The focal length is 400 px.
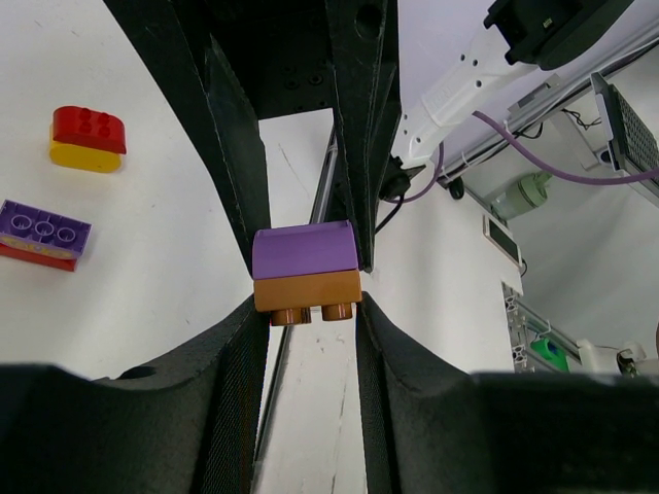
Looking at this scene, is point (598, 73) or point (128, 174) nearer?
point (128, 174)

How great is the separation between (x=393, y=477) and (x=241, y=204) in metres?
0.094

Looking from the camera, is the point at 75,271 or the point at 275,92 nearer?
the point at 275,92

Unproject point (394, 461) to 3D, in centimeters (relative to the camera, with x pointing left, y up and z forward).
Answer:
(-1.1, -3.5, 6.5)

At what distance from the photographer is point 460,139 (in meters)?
0.887

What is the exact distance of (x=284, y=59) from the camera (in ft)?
0.487

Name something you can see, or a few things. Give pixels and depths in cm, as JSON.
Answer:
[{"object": "orange brick", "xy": [306, 289], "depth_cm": 11.7}]

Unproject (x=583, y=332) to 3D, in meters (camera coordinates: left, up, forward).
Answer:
(-1.010, -0.330, 1.579)

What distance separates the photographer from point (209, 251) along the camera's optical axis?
46.8 cm

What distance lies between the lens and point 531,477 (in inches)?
1.15

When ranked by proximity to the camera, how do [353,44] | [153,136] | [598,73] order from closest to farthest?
[353,44] < [153,136] < [598,73]

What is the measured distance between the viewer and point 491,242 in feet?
3.221

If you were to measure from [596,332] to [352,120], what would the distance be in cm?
181.5

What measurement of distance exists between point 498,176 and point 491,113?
0.778 ft

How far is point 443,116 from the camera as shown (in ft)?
1.566

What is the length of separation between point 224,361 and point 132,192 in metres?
0.410

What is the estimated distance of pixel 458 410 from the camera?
0.040m

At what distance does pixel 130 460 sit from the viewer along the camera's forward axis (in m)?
0.052
